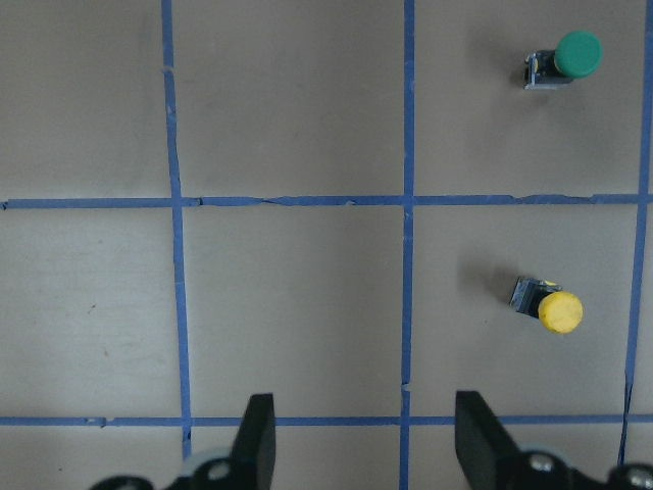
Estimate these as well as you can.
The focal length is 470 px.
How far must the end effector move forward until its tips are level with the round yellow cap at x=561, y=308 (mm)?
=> 260 mm
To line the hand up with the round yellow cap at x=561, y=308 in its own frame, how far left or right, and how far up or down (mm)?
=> 194 mm to the right; 28 mm down
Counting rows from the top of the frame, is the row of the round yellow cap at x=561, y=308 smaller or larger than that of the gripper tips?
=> smaller
